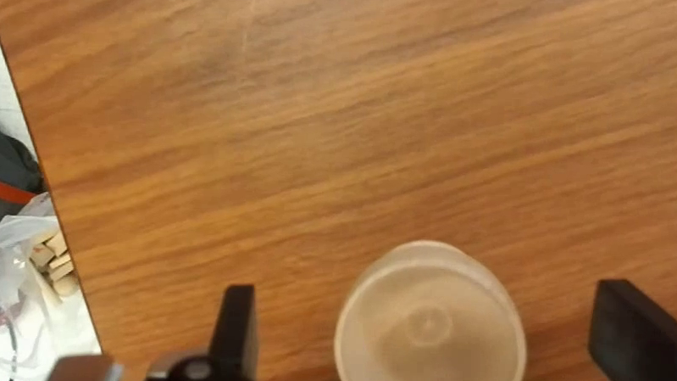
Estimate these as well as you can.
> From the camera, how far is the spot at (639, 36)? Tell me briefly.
About 7.8 in.
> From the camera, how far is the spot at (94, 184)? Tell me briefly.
About 9.0 in.
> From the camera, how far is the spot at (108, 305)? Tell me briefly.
About 9.0 in.
